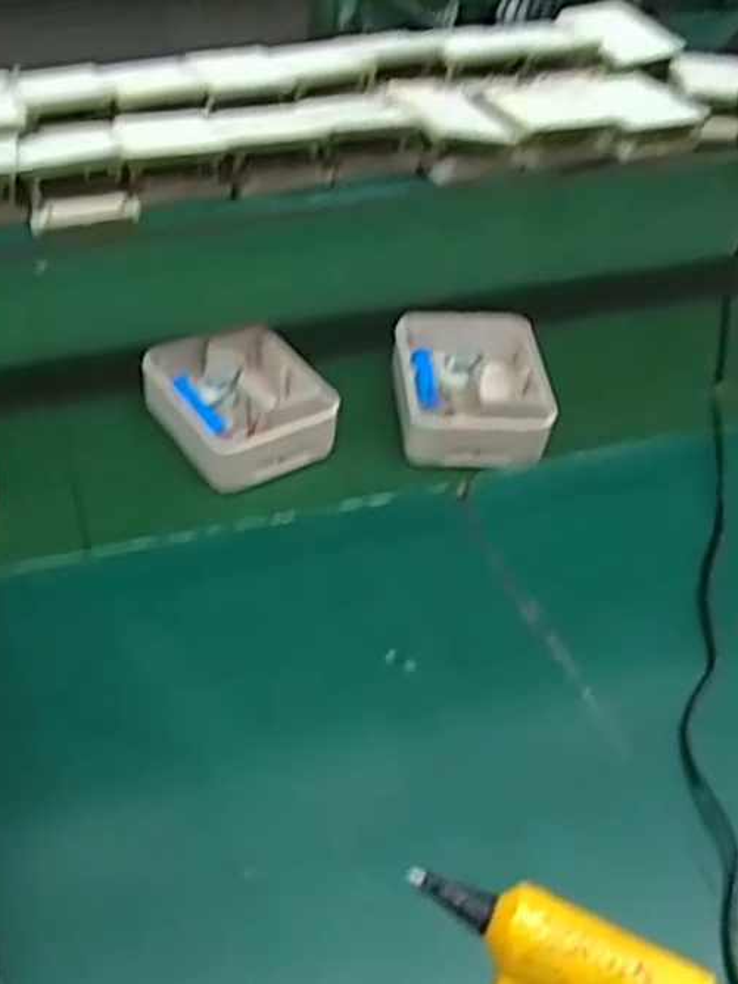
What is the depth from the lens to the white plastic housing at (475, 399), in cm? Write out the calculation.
Edge pixels: (394, 396), (555, 396)
True span across the view: about 11.7 cm
Span in pixels = 555 - 394 = 161 px
Focal length: about 960 px
Depth = focal length * true span / span in pixels = 960 * 11.7 / 161 = 69.8 cm
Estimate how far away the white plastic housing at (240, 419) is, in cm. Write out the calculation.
Edge pixels: (144, 403), (340, 403)
True span across the view: about 14.1 cm
Span in pixels = 340 - 144 = 196 px
Depth = focal length * true span / span in pixels = 960 * 14.1 / 196 = 69.1 cm
